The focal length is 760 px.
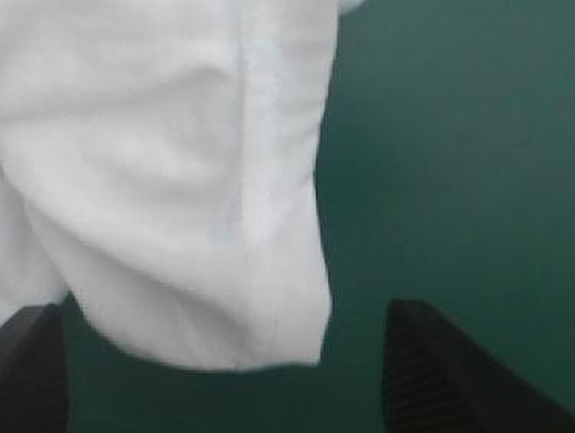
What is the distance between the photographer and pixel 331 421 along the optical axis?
0.729ft

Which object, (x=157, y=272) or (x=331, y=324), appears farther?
(x=331, y=324)

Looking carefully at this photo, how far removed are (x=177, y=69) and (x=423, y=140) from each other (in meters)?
0.075

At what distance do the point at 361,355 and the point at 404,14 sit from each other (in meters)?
0.093

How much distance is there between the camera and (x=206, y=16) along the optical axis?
0.526 ft

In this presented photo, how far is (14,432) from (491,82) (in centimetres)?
15.2

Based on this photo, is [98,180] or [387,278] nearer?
[98,180]

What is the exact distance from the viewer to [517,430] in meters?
0.086

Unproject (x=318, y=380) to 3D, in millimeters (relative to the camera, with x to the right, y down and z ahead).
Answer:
(8, 45, 219)

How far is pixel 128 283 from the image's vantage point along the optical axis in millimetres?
177

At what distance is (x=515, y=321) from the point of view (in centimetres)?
21.8

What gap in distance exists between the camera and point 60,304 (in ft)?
0.680

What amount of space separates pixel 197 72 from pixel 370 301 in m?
0.086

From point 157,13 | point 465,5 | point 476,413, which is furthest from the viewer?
point 465,5

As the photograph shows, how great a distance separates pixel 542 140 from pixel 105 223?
116 mm

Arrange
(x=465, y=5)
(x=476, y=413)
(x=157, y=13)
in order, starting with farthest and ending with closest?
(x=465, y=5) > (x=157, y=13) > (x=476, y=413)

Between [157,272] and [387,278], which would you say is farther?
[387,278]

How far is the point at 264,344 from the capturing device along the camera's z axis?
17.7cm

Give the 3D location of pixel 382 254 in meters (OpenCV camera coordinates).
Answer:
(0.026, 0.010, 0.212)

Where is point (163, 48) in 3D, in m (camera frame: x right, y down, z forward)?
(-0.027, -0.037, 0.161)

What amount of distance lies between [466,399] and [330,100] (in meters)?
0.121

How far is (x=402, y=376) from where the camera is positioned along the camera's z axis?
11.4cm

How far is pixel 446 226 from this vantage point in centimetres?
21.1
